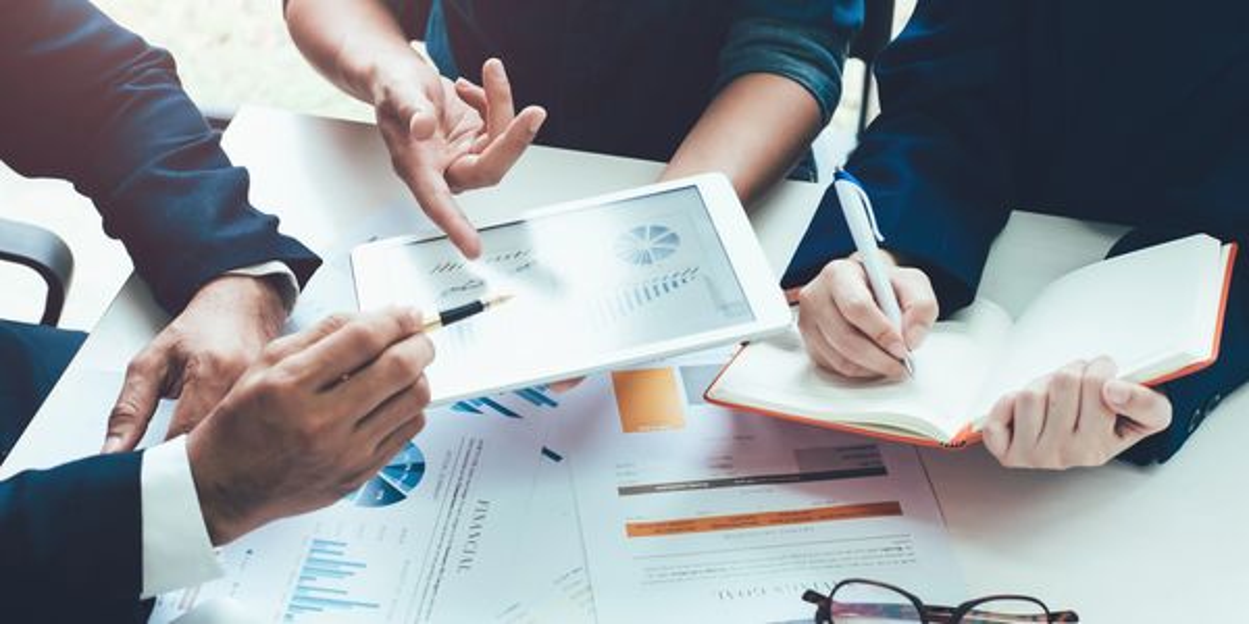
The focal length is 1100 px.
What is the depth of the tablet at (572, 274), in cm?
91.7
